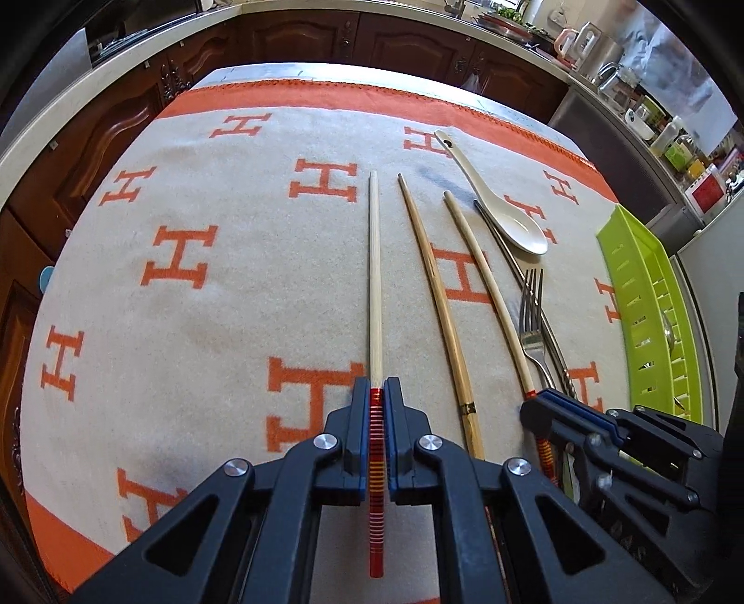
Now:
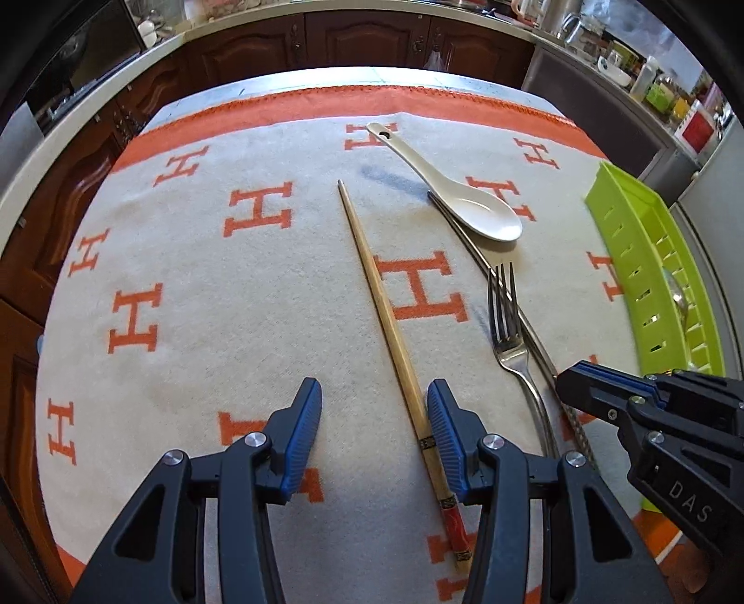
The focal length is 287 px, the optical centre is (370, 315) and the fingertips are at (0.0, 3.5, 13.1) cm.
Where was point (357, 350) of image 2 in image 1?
[412, 318]
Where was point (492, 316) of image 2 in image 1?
[522, 314]
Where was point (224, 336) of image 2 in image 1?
[285, 285]
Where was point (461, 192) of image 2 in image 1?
[503, 207]
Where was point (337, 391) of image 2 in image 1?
[393, 350]
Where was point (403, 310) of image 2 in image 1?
[451, 292]
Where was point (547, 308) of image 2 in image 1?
[562, 315]
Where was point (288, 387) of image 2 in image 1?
[347, 341]
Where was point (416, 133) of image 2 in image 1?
[466, 148]
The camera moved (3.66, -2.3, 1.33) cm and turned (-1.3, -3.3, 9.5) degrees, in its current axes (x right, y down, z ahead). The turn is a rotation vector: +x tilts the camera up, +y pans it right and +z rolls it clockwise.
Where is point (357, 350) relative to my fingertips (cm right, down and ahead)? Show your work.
In image 1: (412, 318)
Lens distortion: small
Without the rotation = (412, 318) rotated by (1.3, 3.3, -9.5) degrees = (428, 303)
Disparity in x = 428 − 357 = 71 px
Pixels from centre = 428 − 370 = 58 px
Depth = (focal length × move right − pixels from centre × move ahead) ÷ disparity = (287 × 3.66 − 58 × 1.33) ÷ 71 = (1050.42 − 77.14) ÷ 71 = 973.28 ÷ 71 = 13.7 cm
Right of the camera = (x − centre x) × depth ÷ focal length = (357 − 370) × 13.7 ÷ 287 = -0.6 cm
Down from the camera = (y − centre y) × depth ÷ focal length = (350 − 315) × 13.7 ÷ 287 = 1.7 cm
Offset = (right, down, depth) − fingertips = (-0.6, 1.7, 13.7) − (0.0, 3.5, 13.1) = (-0.6, -1.8, 0.6) cm
Between the fingers? maybe
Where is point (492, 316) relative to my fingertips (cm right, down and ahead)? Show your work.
In image 1: (522, 314)
Lens distortion: too large to triangulate
Depth by eye ≈ 14.5 cm
Right of the camera ≈ 6.6 cm
Down from the camera ≈ 0.0 cm
Offset = (right, down, depth) − fingertips = (6.6, 0.0, 14.5) − (0.0, 3.5, 13.1) = (6.6, -3.5, 1.4) cm
Between the fingers? no
